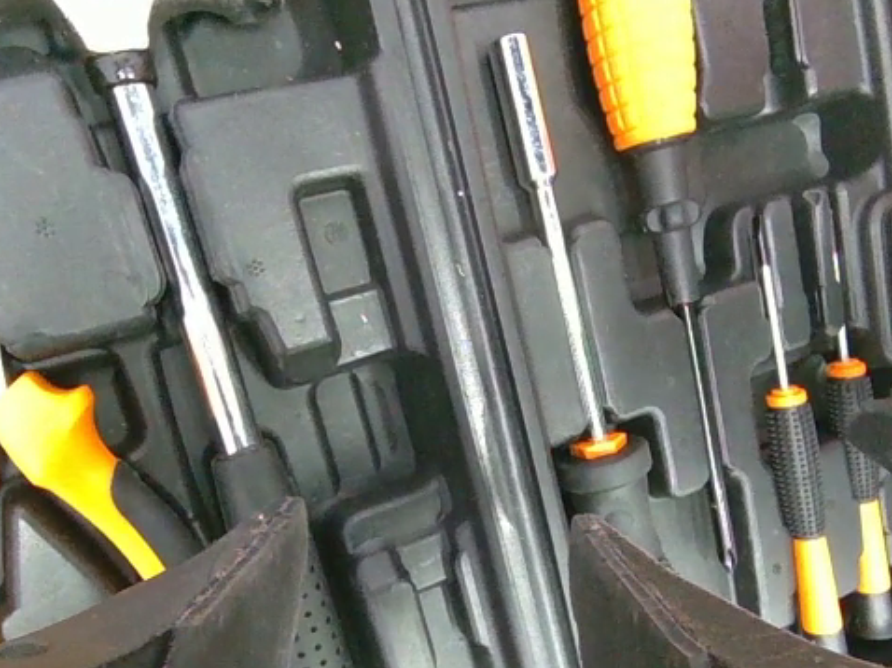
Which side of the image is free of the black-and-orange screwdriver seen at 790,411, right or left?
left
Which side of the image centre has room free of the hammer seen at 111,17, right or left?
right
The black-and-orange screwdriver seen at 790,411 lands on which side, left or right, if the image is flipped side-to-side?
left
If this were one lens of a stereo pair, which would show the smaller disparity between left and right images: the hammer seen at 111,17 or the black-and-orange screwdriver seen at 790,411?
the black-and-orange screwdriver
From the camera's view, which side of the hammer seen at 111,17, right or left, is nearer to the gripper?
right
